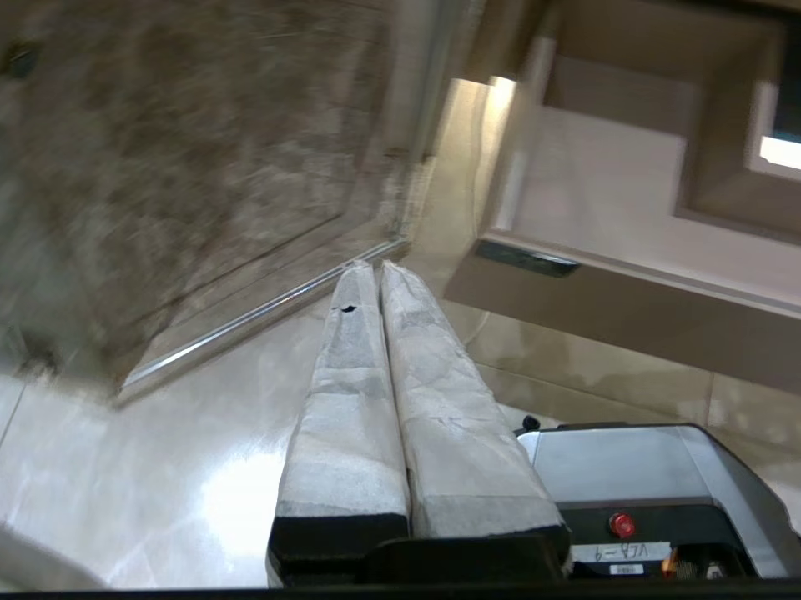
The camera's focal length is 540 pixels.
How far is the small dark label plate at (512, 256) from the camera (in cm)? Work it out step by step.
Physical size ≈ 10.4 cm
Opposite edges: (474, 247), (573, 272)
Apparent size = √((573 − 474)² + (272 − 247)²) = 102 px
Distance from the camera = focal length × physical size ÷ apparent size = 540 × 10.4 ÷ 102 = 55.1 cm
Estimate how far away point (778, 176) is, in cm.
61.8
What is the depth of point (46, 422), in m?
0.938
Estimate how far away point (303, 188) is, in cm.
102.2
